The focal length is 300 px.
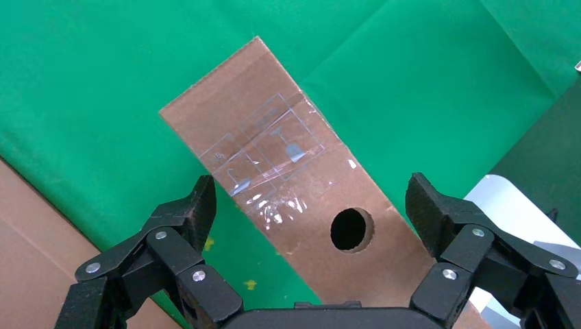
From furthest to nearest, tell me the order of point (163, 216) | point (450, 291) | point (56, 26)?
point (56, 26) > point (163, 216) > point (450, 291)

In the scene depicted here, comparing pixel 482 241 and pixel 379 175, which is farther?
pixel 379 175

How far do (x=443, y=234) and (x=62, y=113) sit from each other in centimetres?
36.4

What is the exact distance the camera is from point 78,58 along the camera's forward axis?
30.7 cm

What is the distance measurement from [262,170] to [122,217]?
26.3 centimetres

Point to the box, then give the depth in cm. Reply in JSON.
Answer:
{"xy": [273, 157], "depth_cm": 13.3}

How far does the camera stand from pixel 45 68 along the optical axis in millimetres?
302

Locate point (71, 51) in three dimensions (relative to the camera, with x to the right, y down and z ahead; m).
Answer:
(-0.227, -0.121, 0.305)

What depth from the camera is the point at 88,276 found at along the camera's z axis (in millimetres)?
89

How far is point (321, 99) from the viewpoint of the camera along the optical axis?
35.3cm

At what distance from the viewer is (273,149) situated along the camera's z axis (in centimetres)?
13.3

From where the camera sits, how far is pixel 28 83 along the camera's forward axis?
30.1 cm

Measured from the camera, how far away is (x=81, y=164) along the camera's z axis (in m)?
0.315

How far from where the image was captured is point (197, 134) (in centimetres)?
13.2

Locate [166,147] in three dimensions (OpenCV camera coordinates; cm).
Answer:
(-13.8, -2.3, 32.9)

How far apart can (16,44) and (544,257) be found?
436 mm

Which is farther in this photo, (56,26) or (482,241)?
(56,26)

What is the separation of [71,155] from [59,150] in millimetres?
13
